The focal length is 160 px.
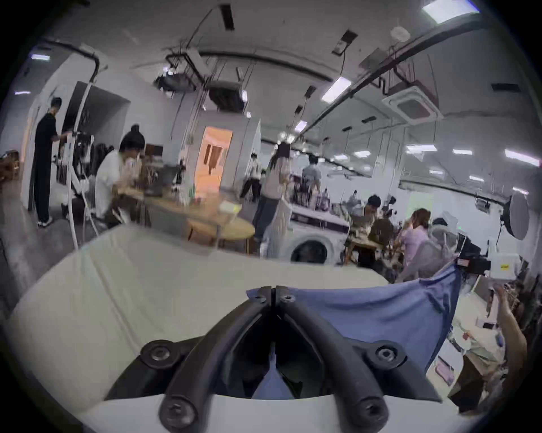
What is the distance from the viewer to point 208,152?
215.67 inches

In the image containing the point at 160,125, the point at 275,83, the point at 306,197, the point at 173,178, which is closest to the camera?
the point at 173,178

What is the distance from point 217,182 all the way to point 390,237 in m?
5.716

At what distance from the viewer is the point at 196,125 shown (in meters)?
5.032

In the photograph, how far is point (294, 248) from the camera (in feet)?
4.447

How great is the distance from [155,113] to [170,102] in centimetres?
81.4

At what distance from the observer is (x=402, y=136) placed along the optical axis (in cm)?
482.0

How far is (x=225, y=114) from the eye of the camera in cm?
511.1

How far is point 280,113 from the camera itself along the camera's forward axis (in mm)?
6653

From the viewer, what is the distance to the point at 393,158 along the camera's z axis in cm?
517.9

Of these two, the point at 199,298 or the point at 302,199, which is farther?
the point at 302,199

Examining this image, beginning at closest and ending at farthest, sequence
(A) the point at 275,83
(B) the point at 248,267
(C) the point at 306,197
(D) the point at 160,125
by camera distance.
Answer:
(B) the point at 248,267, (C) the point at 306,197, (D) the point at 160,125, (A) the point at 275,83

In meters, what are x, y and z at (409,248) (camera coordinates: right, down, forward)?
(1.271, 0.290, 1.104)

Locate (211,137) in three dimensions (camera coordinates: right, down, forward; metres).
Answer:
(-2.234, -2.981, 5.329)

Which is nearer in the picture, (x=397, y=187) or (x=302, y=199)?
(x=302, y=199)

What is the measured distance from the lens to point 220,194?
527.9 cm

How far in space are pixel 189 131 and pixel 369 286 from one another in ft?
20.743

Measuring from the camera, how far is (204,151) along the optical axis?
5.443 m

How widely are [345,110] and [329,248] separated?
7510 millimetres

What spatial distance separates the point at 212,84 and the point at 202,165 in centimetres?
301.5

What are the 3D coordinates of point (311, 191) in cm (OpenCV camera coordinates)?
(65.0, -41.5, 254.1)

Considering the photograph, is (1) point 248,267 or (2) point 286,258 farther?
(2) point 286,258

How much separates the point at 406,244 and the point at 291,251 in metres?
1.144
